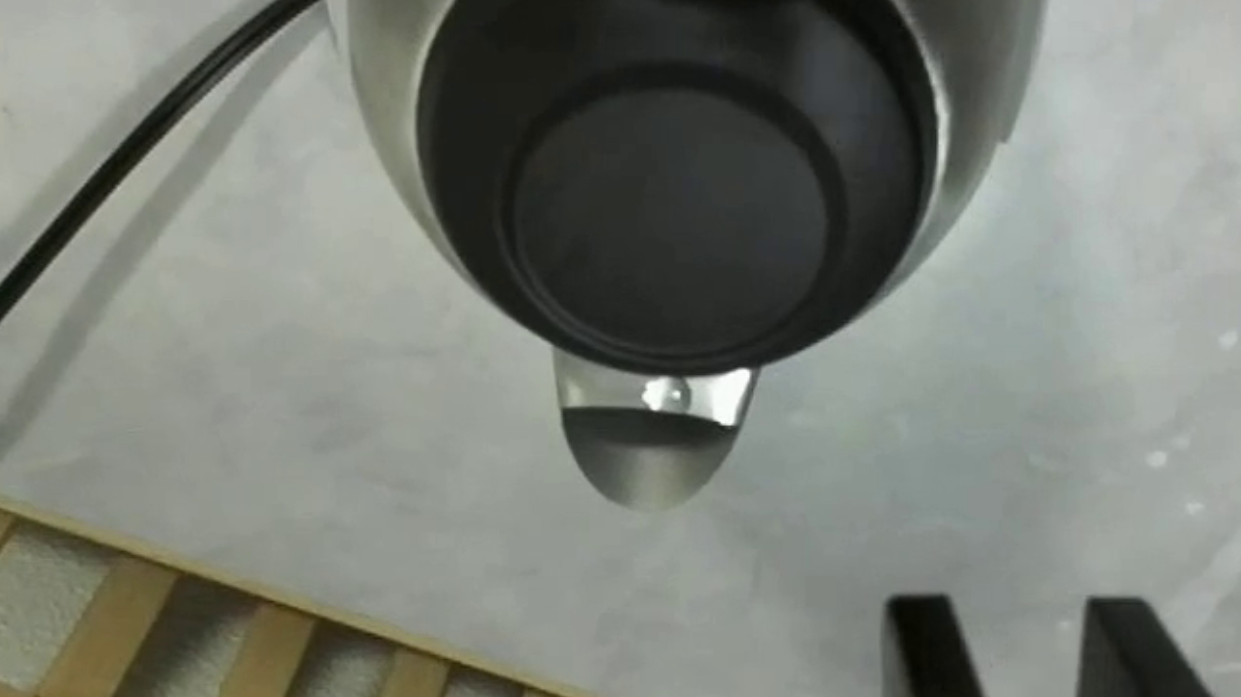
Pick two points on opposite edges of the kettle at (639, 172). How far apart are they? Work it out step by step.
Real size ≈ 10.3 cm
Edge pixels: (388, 172), (983, 172)
Size in the image = 983 − 388 = 595 px
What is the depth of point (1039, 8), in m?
0.271
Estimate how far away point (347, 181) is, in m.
0.460
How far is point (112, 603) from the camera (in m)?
0.572
